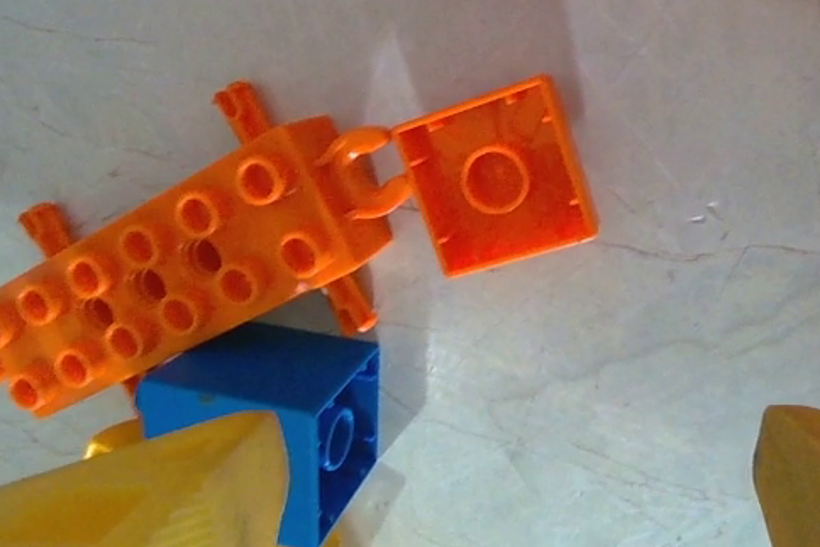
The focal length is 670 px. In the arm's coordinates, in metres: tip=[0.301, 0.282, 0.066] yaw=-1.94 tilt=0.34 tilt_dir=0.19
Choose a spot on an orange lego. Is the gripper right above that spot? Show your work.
Orange lego: at (492, 163)
Where the gripper would land: (562, 317)
Error right in the picture ≈ -0.012 m
Error up in the picture ≈ 0.034 m
Picture right, in the arm's axes = (cos(yaw), sin(yaw)) = (cos(-1.94), sin(-1.94)) = (-0.361, -0.933)
Picture up, in the arm's axes = (-sin(yaw), cos(yaw)) = (0.933, -0.361)
Move = error right * picture right + error up * picture up = -0.012 * (-0.361, -0.933) + 0.034 * (0.933, -0.361) = (0.036, -0.001) m
Goal = tip + move = (0.301, 0.282) + (0.036, -0.001) = (0.337, 0.281) m
Distance to move = sqrt(0.036^2 + (-0.001)^2) = 0.036 m
Lined up (within 0.02 m)? 0.036 >= 0.02, so no
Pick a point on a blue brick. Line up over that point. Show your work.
Blue brick: at (300, 375)
Where the gripper would land: (562, 317)
Error right in the picture ≈ -0.053 m
Error up in the picture ≈ -0.010 m
Picture right, in the arm's axes = (cos(yaw), sin(yaw)) = (cos(-1.94), sin(-1.94)) = (-0.361, -0.933)
Picture up, in the arm's axes = (-sin(yaw), cos(yaw)) = (0.933, -0.361)
Move = error right * picture right + error up * picture up = -0.053 * (-0.361, -0.933) + (-0.010) * (0.933, -0.361) = (0.010, 0.053) m
Goal = tip + move = (0.301, 0.282) + (0.010, 0.053) = (0.311, 0.335) m
Distance to move = sqrt(0.010^2 + 0.053^2) = 0.054 m
Lined up to begin with (within 0.02 m)? 0.054 >= 0.02, so no
